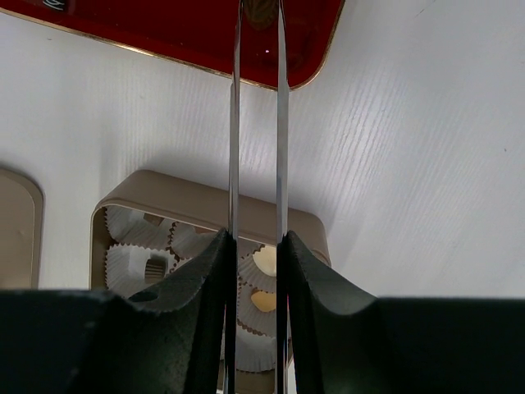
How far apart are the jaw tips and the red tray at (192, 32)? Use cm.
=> 15.9 centimetres.
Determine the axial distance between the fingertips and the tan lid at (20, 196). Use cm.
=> 10.3 centimetres.
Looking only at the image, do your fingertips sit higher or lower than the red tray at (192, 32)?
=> Lower.
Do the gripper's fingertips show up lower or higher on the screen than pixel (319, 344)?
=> Higher.
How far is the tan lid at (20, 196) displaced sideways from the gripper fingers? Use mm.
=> Left 219 millimetres.
